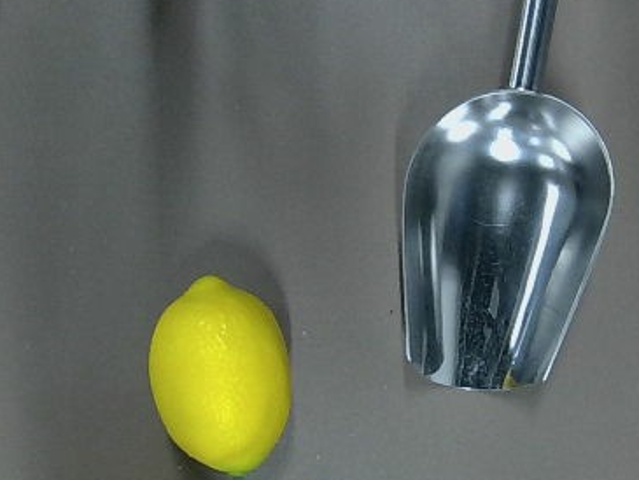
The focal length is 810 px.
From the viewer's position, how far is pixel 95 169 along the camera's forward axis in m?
0.42

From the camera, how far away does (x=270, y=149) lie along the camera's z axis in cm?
41.7

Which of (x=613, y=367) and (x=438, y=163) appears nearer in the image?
(x=438, y=163)

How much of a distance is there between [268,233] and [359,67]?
9.6 centimetres

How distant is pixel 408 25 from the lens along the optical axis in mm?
419

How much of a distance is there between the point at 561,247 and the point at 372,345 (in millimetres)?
105

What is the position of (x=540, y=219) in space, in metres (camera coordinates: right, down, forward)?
(0.104, -0.009, 0.382)

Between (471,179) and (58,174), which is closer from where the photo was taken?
(471,179)

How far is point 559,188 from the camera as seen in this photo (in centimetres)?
37.9

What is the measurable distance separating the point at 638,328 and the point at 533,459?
0.09m

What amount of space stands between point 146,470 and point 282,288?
116 mm

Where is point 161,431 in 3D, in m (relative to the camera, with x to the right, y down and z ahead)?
(-0.080, 0.098, 0.409)

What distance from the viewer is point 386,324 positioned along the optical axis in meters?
0.41

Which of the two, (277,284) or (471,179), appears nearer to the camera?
(471,179)

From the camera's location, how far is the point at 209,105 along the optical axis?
0.42 meters

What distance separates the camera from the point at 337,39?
1.375 feet

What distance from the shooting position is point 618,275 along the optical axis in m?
0.41

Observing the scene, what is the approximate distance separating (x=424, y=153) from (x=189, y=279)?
0.439ft

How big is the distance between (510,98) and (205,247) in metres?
0.17

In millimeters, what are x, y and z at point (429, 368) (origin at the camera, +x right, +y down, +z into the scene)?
(56, 65, 403)

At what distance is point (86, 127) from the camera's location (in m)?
0.42
